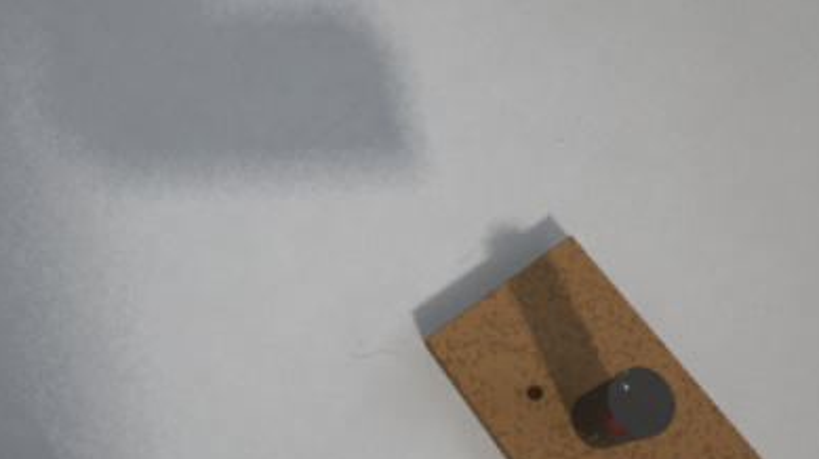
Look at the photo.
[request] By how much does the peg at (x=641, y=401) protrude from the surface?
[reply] 5.0 centimetres
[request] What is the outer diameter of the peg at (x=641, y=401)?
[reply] 2.2 centimetres
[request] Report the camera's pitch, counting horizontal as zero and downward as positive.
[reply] 68 deg
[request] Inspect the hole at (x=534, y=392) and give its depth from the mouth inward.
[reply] 0.5 centimetres
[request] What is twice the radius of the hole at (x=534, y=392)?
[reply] 0.7 centimetres
